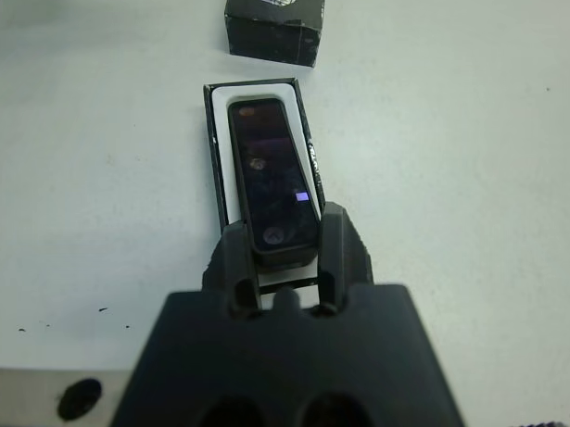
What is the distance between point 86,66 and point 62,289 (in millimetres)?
128

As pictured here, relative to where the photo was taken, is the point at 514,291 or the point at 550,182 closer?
the point at 514,291

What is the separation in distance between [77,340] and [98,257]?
0.124ft

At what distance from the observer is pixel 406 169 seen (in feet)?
0.52

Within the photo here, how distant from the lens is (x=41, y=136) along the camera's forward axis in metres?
0.15

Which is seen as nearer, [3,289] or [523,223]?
[3,289]

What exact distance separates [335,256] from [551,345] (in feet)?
0.47

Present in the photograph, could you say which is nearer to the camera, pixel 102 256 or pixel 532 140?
pixel 102 256

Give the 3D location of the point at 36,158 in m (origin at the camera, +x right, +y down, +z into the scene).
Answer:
(-0.130, -0.028, 0.147)

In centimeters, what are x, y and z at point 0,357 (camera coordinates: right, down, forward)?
(-12.7, 6.4, 11.7)

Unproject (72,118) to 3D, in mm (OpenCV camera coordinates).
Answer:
(-116, -52, 155)

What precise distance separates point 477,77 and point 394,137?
81 mm

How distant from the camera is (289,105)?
142 mm

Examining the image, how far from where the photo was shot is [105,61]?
16.8cm

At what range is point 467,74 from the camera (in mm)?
183

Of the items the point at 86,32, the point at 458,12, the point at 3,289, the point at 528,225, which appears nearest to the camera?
the point at 3,289

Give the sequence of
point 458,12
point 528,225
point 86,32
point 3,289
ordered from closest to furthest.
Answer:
point 3,289 → point 528,225 → point 86,32 → point 458,12

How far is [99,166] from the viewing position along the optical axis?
0.484 ft

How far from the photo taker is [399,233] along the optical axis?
0.480 ft

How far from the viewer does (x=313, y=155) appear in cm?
13.3

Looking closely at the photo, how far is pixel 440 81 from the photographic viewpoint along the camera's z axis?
0.590 ft

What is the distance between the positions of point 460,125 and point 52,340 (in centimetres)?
24.5

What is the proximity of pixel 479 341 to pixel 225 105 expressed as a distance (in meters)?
0.17
